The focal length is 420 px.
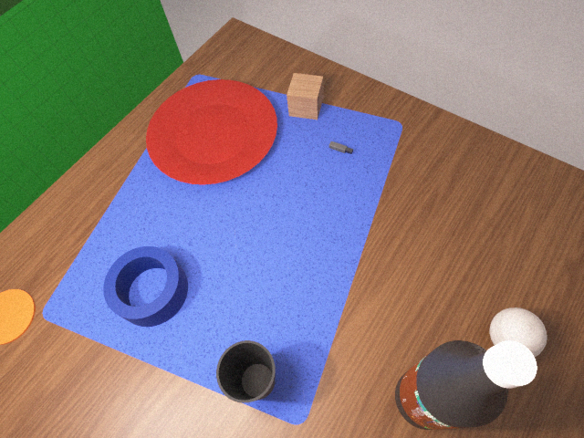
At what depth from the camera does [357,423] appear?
0.550 meters

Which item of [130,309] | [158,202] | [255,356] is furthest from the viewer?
[158,202]

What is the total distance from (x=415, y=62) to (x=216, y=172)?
4.721 feet

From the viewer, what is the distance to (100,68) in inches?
40.84

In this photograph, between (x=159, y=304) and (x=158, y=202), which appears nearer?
(x=159, y=304)

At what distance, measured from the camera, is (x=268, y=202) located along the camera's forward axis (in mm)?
713

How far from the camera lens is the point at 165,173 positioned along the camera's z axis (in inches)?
28.91

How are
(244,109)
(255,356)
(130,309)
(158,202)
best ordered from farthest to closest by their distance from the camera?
1. (244,109)
2. (158,202)
3. (130,309)
4. (255,356)

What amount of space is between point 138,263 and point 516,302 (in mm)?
562

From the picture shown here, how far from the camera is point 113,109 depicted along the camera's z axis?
1.131m

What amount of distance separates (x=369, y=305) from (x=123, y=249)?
404 millimetres

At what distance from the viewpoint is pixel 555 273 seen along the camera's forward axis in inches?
24.52

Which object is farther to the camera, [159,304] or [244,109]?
[244,109]

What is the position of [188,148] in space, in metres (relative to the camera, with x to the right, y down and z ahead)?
(-0.190, -0.130, 0.773)

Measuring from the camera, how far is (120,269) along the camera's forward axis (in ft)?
2.043

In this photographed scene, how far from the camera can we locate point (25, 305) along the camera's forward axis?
655 millimetres

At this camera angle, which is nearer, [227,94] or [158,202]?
[158,202]

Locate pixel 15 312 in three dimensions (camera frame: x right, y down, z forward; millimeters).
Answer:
(-428, 145, 651)

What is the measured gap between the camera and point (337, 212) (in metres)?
0.695

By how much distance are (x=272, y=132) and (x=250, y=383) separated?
0.424 m

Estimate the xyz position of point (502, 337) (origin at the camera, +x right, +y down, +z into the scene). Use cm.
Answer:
(26.9, 15.1, 53.9)

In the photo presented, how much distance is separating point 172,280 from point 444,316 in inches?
15.62

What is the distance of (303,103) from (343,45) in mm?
1334
